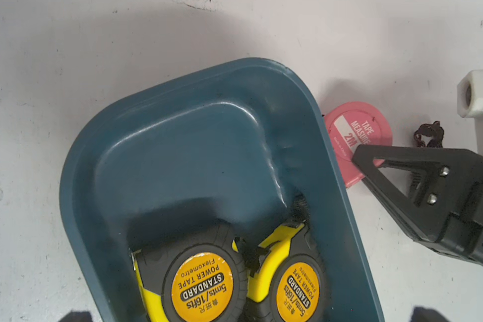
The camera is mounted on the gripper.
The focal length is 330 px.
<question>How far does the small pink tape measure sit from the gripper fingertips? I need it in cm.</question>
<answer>23.8 cm</answer>
